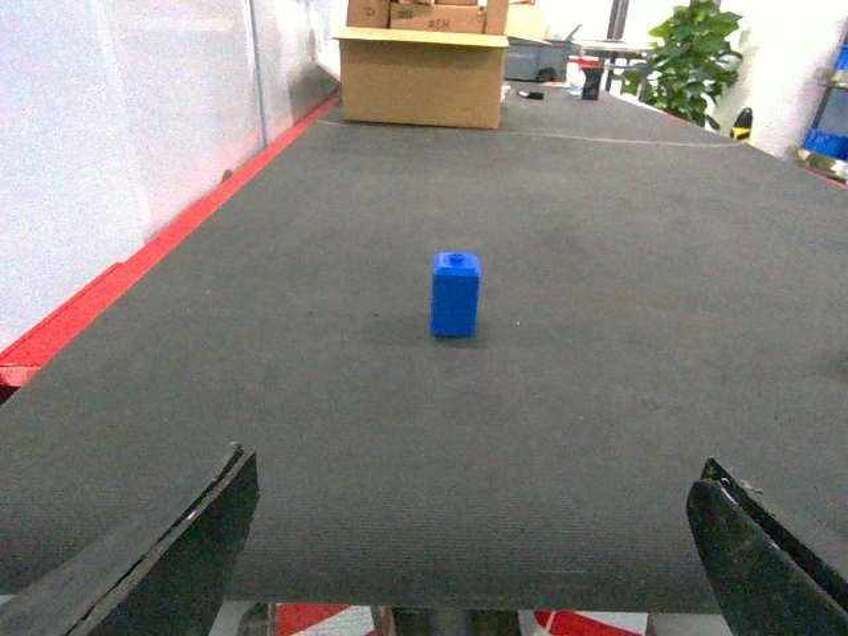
the bright-blue block seen at <452, 308> fingertip range: 17.1 inches
